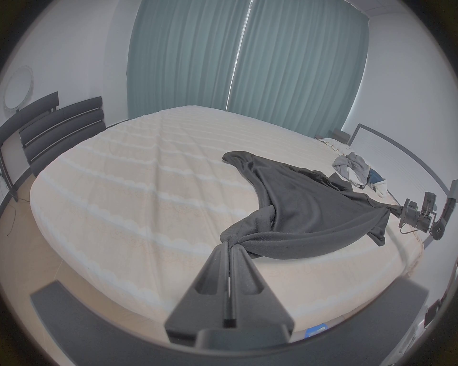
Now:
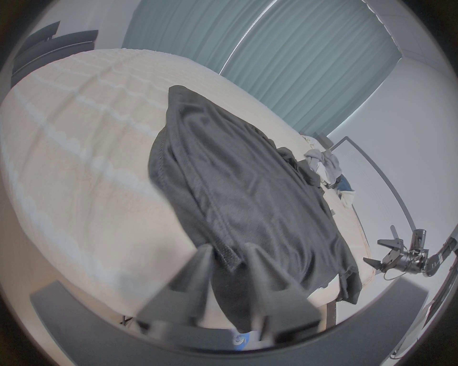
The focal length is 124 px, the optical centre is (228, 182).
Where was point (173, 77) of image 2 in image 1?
[211, 140]
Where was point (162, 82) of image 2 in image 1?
[211, 152]
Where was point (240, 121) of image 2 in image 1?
[285, 169]
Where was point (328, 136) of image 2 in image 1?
[342, 129]
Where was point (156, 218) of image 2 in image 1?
[288, 272]
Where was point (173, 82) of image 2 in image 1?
[217, 148]
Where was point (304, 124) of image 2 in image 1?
[316, 126]
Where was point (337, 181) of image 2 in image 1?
[368, 178]
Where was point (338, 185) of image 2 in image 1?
[370, 179]
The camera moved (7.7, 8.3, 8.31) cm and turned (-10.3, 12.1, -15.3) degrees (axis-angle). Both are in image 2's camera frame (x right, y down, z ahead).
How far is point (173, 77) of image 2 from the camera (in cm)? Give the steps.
In image 1: (211, 140)
Lens distortion: too large to triangulate
Estimated depth ≈ 28.8 cm
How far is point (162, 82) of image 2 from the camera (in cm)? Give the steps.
In image 1: (211, 152)
Lens distortion: too large to triangulate
Estimated depth ≈ 23.0 cm
